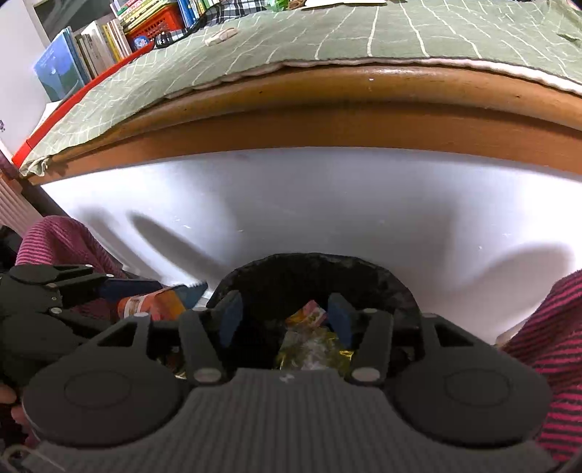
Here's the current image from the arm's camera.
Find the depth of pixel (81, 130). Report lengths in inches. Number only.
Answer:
9.8
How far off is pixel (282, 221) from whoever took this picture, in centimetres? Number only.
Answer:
33.1
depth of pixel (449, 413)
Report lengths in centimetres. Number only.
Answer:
3.8
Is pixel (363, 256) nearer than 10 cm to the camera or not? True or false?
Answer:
false
